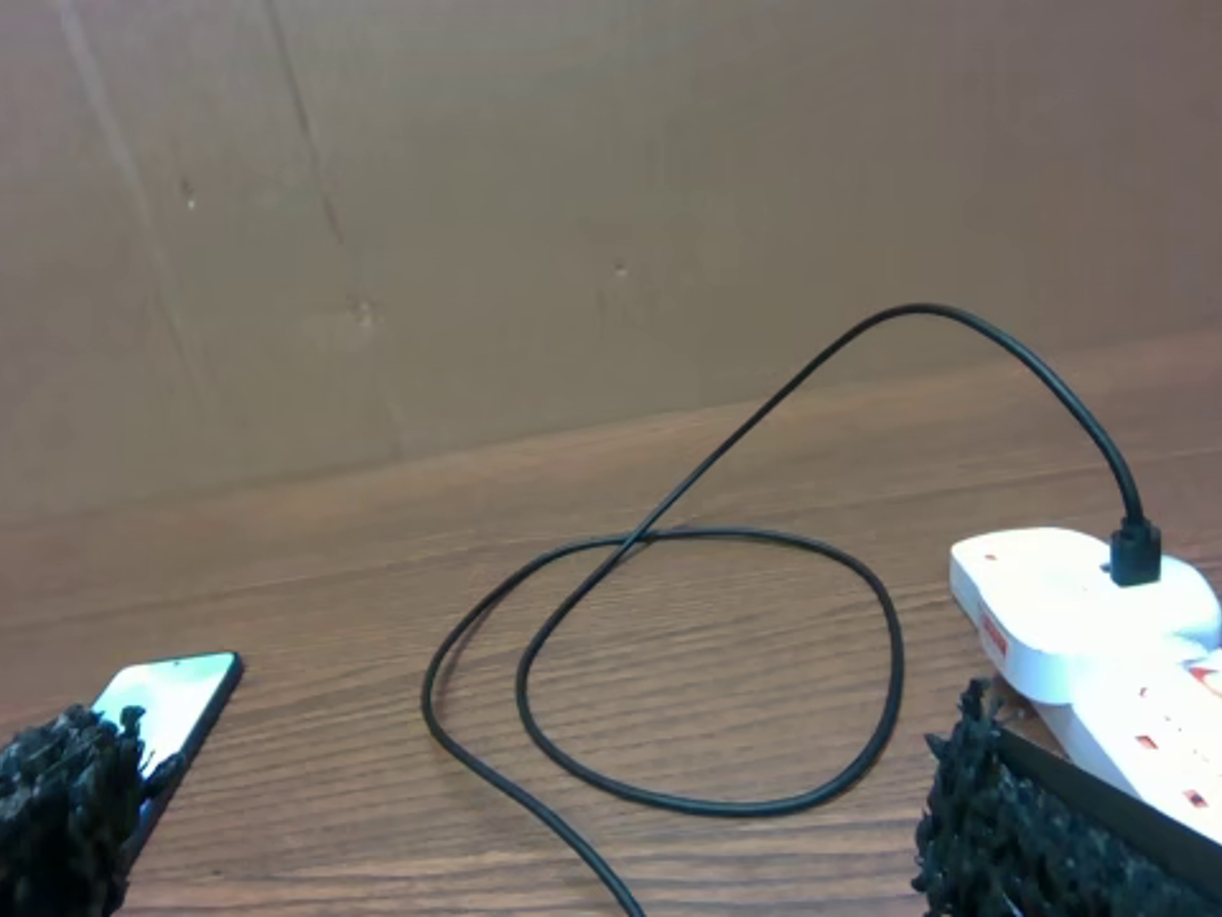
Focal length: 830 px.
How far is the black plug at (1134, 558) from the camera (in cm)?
28.5
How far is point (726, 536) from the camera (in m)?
0.466
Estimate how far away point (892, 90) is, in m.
0.530
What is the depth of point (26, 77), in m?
0.560
